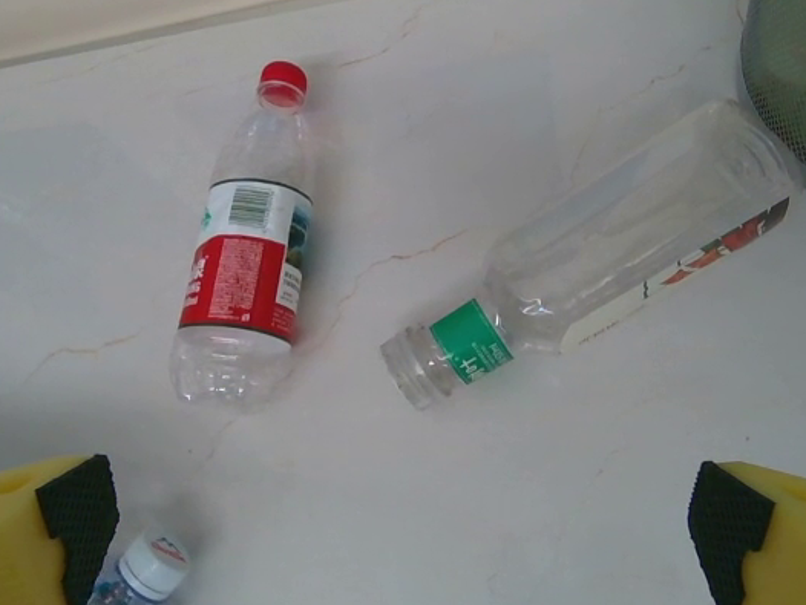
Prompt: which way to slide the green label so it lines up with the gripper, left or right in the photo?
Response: Left

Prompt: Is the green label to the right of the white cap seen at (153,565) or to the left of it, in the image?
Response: Right

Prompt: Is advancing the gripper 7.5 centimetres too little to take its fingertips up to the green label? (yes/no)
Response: Yes

